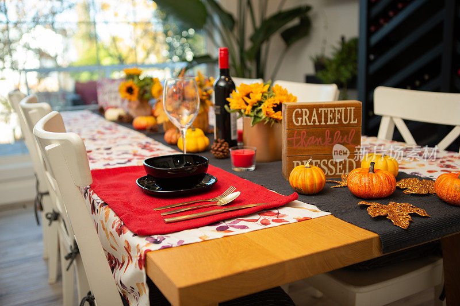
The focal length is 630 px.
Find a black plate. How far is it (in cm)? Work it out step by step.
Location: (163, 192)
Endpoints: (139, 186), (217, 181)
Size in the image = √((217 - 139)² + (186 - 181)²) = 78 px
Physical size ≈ 17.7 cm
Distance from the camera = focal length · physical size / size in the image = 630 · 17.7 / 78 = 143.0 cm
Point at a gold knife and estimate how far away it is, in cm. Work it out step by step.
Location: (211, 212)
Endpoints: (164, 221), (267, 202)
Size in the image = √((267 - 164)² + (221 - 202)²) = 105 px
Physical size ≈ 21.1 cm
Distance from the camera = focal length · physical size / size in the image = 630 · 21.1 / 105 = 126.6 cm
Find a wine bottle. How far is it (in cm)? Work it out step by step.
Location: (220, 103)
Endpoints: (221, 47), (230, 146)
Size in the image = √((230 - 221)² + (146 - 47)²) = 99 px
Physical size ≈ 29.6 cm
Distance from the camera = focal length · physical size / size in the image = 630 · 29.6 / 99 = 188.4 cm
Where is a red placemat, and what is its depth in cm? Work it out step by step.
Location: (146, 203)
Endpoints: (94, 191), (296, 198)
Size in the image = √((296 - 94)² + (198 - 191)²) = 202 px
Physical size ≈ 44.4 cm
Distance from the camera = focal length · physical size / size in the image = 630 · 44.4 / 202 = 138.5 cm
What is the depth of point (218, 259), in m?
1.116
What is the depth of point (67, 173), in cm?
125.2
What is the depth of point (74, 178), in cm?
124.3
